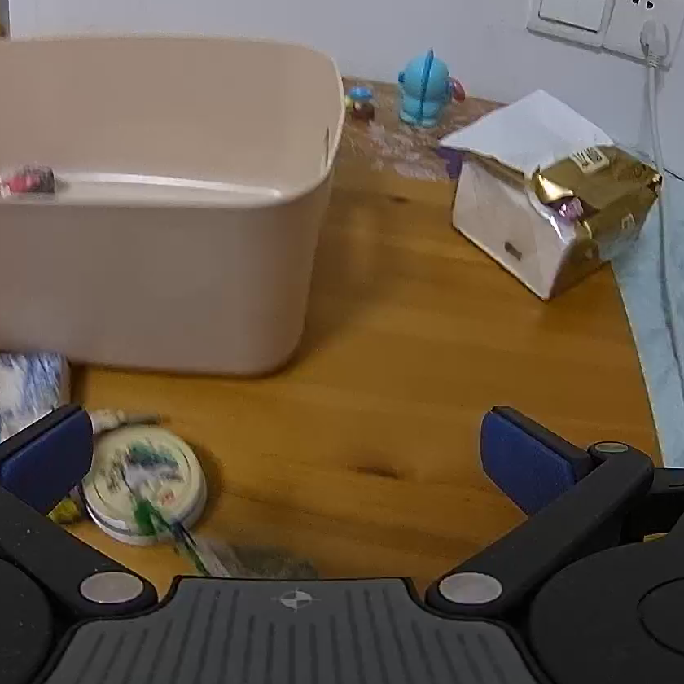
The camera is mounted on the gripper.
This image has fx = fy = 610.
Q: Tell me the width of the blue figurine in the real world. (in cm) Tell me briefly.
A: About 4.8cm across.
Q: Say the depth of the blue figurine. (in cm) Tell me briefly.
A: I'd say 52.6cm.
